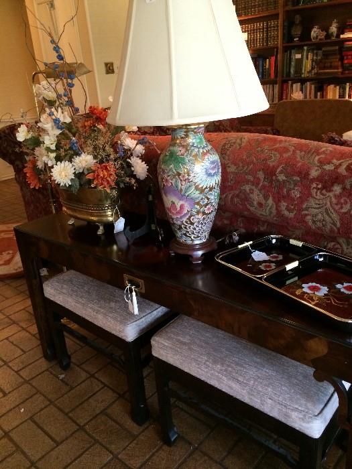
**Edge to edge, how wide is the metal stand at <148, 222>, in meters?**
About 0.105 meters.

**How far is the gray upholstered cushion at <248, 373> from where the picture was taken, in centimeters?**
The gray upholstered cushion at <248, 373> sits about 157.2 centimeters away.

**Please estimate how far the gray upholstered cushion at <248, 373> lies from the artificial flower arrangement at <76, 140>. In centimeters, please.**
My estimate is 82.7 centimeters.

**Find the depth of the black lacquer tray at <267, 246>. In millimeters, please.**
1705 millimeters, roughly.

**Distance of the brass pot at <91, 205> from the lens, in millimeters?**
The brass pot at <91, 205> sits about 1877 millimeters away.

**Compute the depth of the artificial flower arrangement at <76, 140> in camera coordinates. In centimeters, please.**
Approximately 182.0 centimeters.

